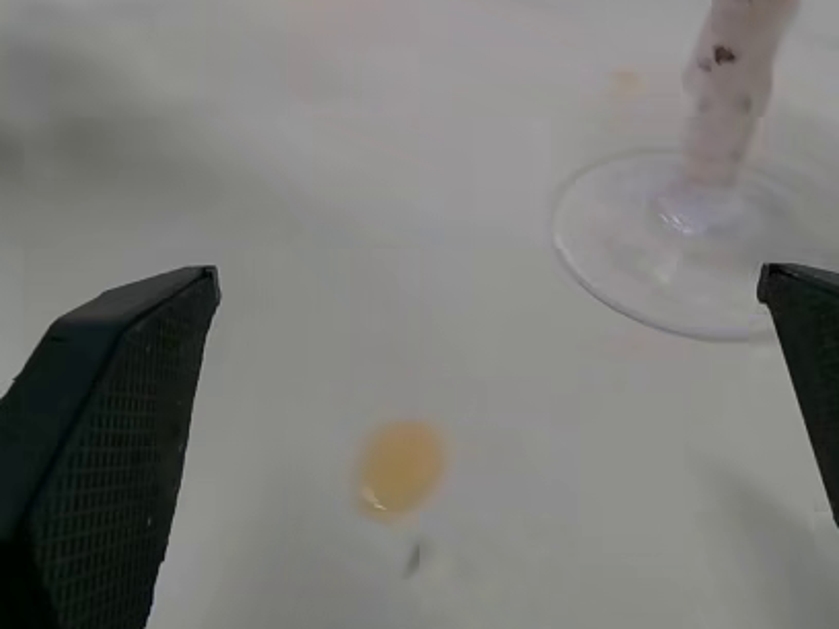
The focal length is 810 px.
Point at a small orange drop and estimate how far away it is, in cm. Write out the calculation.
Pixel: (402, 467)
Opposite edges: (360, 469), (443, 469)
Apparent span = 443 - 360 = 83 px
Real span ≈ 1.6 cm
Depth = focal length * real span / apparent span = 810 * 1.6 / 83 = 15.6 cm
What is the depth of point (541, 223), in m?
0.221
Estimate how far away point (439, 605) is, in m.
0.137
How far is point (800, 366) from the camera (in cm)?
9.5
